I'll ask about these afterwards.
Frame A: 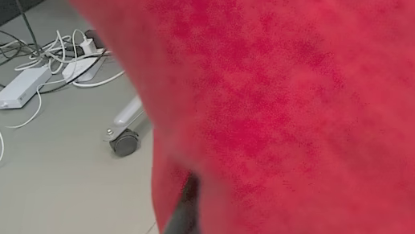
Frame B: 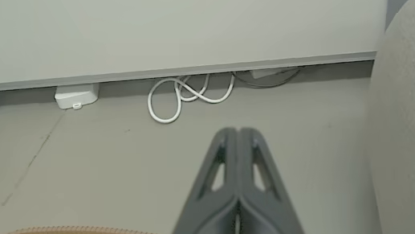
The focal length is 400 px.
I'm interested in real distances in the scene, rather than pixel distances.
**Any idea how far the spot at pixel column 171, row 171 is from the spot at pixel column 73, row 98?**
The spot at pixel column 171, row 171 and the spot at pixel column 73, row 98 sit about 35.0 centimetres from each other.

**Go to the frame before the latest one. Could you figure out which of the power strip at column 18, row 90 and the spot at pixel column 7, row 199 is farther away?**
Of the pair the power strip at column 18, row 90 and the spot at pixel column 7, row 199, the one farther out is the power strip at column 18, row 90.

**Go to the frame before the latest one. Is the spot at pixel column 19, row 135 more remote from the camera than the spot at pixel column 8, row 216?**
yep

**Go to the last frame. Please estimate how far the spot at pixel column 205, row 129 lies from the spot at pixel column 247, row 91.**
A straight line from the spot at pixel column 205, row 129 to the spot at pixel column 247, row 91 would be 14.5 centimetres long.

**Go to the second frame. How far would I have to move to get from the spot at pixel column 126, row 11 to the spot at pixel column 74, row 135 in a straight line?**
A straight line from the spot at pixel column 126, row 11 to the spot at pixel column 74, row 135 would be 29.1 centimetres long.

